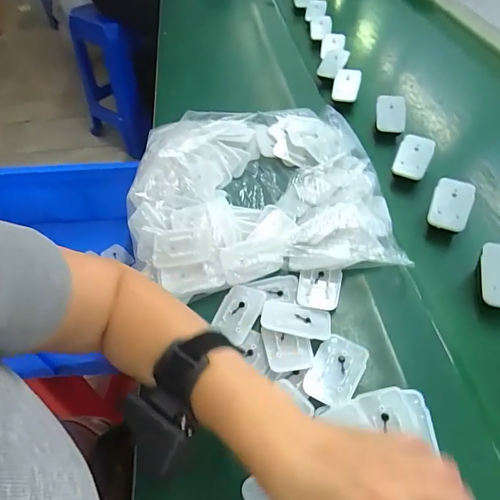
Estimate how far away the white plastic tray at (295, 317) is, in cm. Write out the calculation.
Edges: (261, 312), (330, 328)
True size ≈ 7.3 cm
Size in the image = sqrt((330 - 261)^2 + (328 - 312)^2) = 71 px
Focal length ≈ 390 px
Distance from the camera = focal length * true size / size in the image = 390 * 7.3 / 71 = 40.1 cm
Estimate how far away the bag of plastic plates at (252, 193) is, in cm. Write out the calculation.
Edges: (127, 208), (388, 210)
True size ≈ 33.9 cm
Size in the image = sqrt((388 - 127)^2 + (210 - 208)^2) = 261 px
Distance from the camera = focal length * true size / size in the image = 390 * 33.9 / 261 = 50.7 cm
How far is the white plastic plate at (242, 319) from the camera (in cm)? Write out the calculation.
Edges: (262, 290), (232, 342)
True size ≈ 6.4 cm
Size in the image = sqrt((262 - 232)^2 + (342 - 290)^2) = 60 px
Distance from the camera = focal length * true size / size in the image = 390 * 6.4 / 60 = 41.6 cm
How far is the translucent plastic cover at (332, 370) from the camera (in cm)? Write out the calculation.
Edges: (350, 341), (320, 402)
True size ≈ 6.4 cm
Size in the image = sqrt((350 - 320)^2 + (402 - 341)^2) = 68 px
Distance from the camera = focal length * true size / size in the image = 390 * 6.4 / 68 = 36.7 cm
